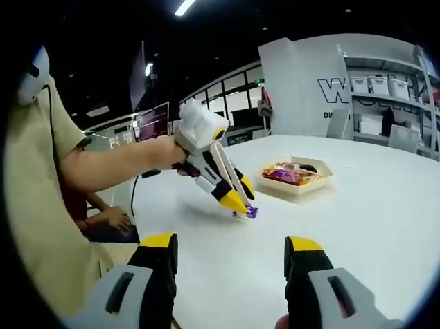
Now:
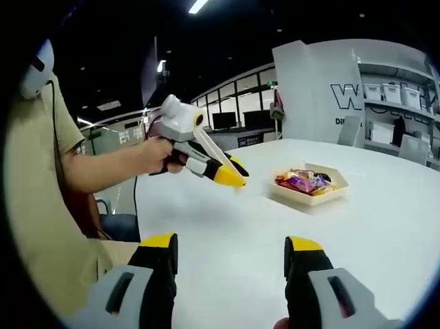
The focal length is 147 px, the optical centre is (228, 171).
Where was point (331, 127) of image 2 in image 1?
[319, 121]
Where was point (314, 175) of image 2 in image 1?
[300, 167]
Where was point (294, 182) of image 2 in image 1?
[279, 174]
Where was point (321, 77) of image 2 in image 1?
[308, 73]
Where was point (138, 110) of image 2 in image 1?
[127, 114]
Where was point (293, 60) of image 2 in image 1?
[279, 57]
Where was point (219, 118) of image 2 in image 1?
hidden
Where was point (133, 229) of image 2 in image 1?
[130, 231]
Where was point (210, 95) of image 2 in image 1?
[198, 95]
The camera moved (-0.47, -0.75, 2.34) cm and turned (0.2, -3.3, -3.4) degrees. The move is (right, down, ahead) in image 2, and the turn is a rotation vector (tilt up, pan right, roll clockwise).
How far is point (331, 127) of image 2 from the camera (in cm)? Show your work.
Match in image 1: (319, 121)
Lens distortion: too large to triangulate
Depth ≈ 198.7 cm
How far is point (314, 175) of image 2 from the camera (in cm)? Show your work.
Match in image 1: (300, 167)
Lens distortion: too large to triangulate
Depth ≈ 33.1 cm
